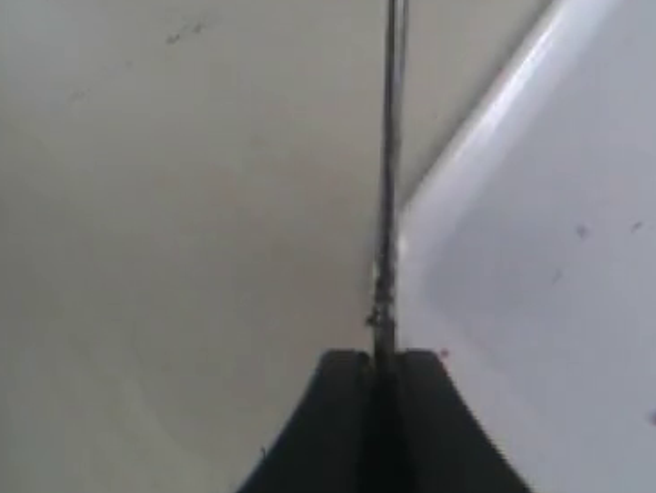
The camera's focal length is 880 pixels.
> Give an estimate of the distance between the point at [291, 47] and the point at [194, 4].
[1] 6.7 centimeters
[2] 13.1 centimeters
[2]
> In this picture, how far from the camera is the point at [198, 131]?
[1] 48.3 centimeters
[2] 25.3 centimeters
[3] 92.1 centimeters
[1]
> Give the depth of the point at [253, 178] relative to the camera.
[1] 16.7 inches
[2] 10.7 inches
[1]
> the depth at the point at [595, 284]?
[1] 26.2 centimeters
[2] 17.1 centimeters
[1]
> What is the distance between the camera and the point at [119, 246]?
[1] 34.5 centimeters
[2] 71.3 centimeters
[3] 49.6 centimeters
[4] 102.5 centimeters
[3]
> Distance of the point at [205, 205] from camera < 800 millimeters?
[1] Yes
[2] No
[1]
